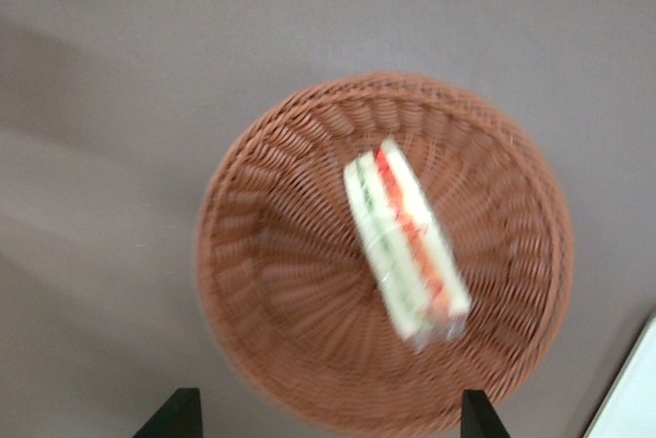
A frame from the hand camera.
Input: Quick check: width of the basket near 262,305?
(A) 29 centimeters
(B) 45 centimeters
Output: (A)
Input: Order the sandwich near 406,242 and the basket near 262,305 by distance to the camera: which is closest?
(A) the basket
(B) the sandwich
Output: (B)
